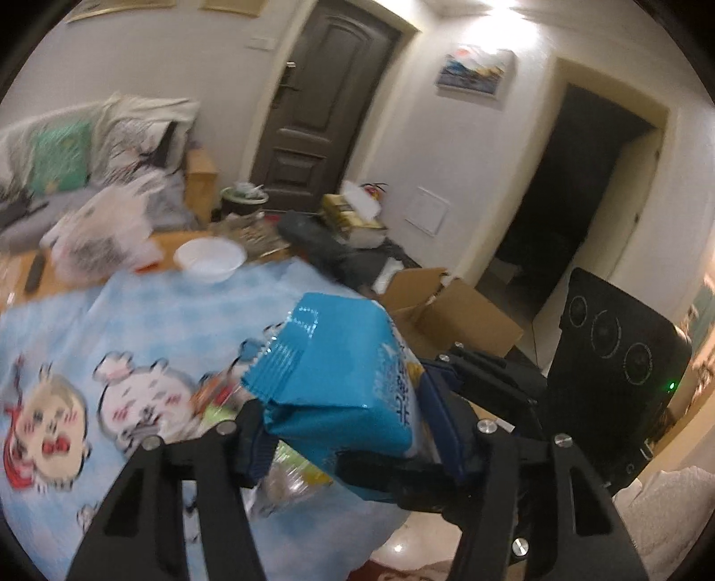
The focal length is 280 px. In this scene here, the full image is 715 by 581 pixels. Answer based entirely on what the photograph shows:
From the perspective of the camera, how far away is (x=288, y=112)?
1.64 meters

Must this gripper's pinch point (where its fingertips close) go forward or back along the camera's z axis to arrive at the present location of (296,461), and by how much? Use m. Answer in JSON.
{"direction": "forward", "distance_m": 0.089}

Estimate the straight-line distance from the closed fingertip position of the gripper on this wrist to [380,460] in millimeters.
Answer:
50

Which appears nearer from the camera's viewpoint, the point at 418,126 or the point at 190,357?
the point at 190,357

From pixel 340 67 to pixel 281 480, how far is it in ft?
7.96

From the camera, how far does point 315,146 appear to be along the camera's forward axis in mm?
1965

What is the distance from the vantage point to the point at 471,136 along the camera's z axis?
1482 millimetres

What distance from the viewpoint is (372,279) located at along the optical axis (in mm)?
589

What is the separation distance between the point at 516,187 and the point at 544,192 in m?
0.79

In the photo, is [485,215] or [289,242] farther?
[485,215]

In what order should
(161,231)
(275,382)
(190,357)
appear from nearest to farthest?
(275,382)
(190,357)
(161,231)

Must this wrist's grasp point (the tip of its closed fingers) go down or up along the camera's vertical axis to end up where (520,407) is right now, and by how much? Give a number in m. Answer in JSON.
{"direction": "down", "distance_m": 0.026}

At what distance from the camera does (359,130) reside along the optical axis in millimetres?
2050

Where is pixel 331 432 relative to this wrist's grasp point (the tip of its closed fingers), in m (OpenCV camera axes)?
(-0.008, 0.006, -0.051)

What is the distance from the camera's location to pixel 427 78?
159.7 cm

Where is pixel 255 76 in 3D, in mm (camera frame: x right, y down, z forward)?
(-627, -1401, 1178)

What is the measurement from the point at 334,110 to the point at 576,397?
93.51 inches

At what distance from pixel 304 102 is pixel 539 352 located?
2.56 m

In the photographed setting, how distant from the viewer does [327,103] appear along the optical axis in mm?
1740

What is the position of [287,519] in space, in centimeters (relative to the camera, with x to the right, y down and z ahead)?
(-7.1, 22.1, 20.8)

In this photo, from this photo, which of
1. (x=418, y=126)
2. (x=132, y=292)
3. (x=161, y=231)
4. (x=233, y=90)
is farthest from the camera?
(x=418, y=126)

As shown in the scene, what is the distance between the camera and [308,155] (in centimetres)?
199.2

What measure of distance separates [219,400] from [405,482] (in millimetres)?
259

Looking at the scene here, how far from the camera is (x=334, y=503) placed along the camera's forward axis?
0.784 ft

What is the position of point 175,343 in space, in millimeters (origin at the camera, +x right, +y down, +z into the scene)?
(-263, 59, 333)

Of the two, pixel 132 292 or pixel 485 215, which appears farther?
pixel 485 215

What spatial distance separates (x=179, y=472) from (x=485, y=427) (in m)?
0.10
